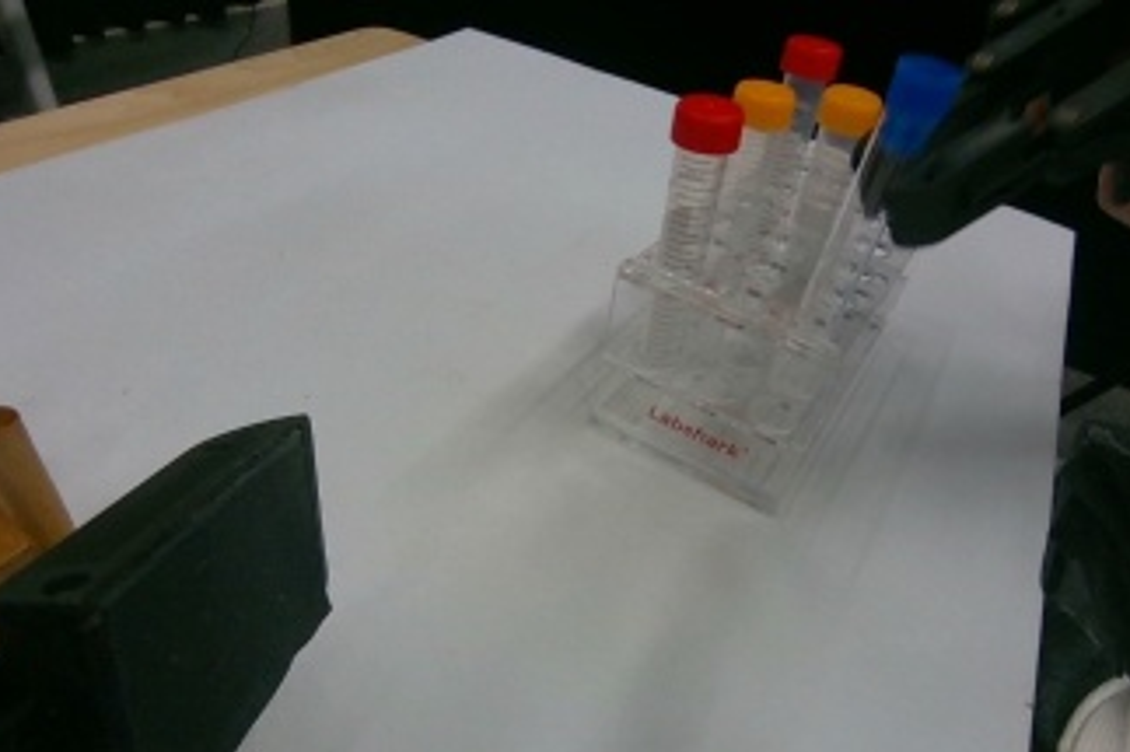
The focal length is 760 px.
distance camera to the blue cap seen at [928, 78]: 18.7 centimeters
length estimate for the blue cap seen at [928, 78]: 2.6 centimeters
estimated width of the blue cap seen at [928, 78]: 1.5 centimeters
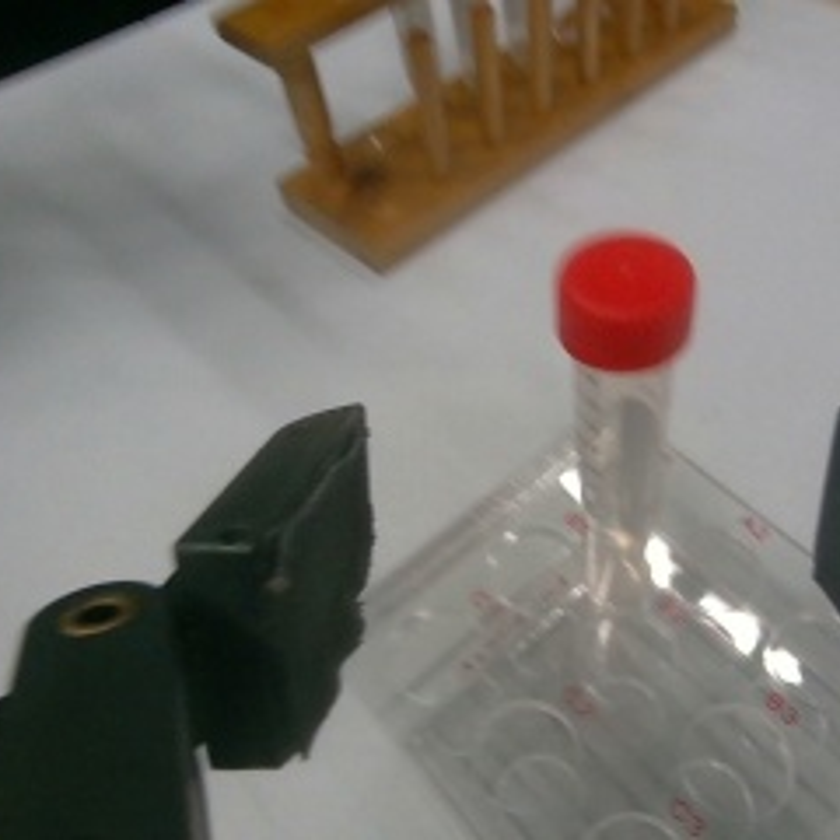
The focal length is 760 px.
distance camera to the red cap seen at [628, 278]: 11.0 centimeters
estimated width of the red cap seen at [628, 278]: 1.9 centimeters
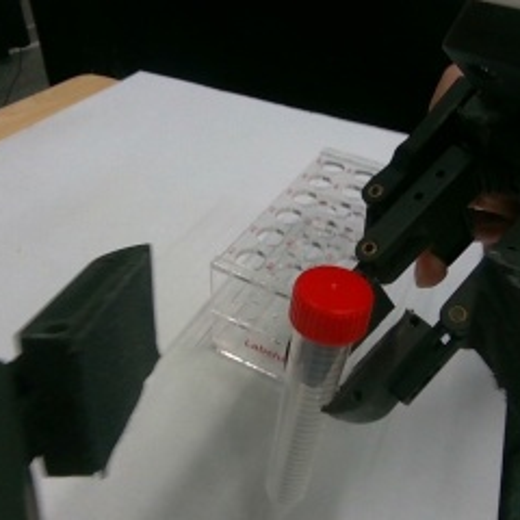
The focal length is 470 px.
distance camera to the red cap seen at [332, 293]: 12.0 centimeters
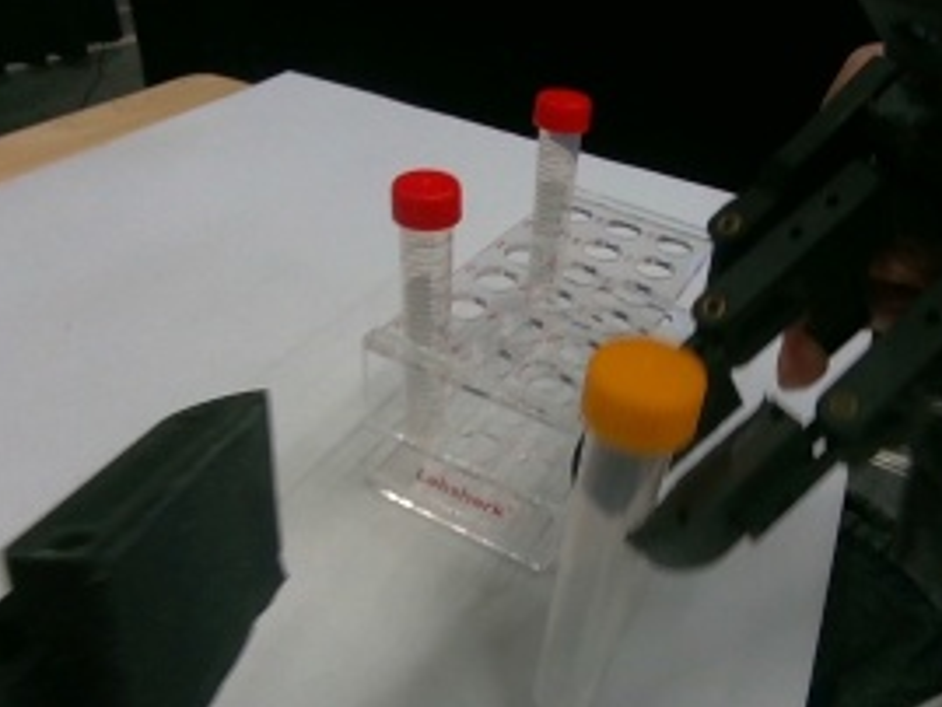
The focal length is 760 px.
distance camera to the red cap seen at [428, 187]: 22.3 centimeters
